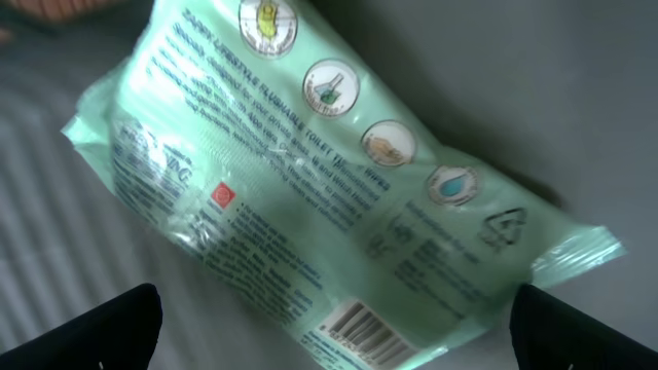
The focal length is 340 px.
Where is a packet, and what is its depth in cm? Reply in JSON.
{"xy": [243, 133], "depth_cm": 8.1}
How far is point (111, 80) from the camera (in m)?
0.089
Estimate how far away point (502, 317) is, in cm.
9.2
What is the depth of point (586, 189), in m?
0.100
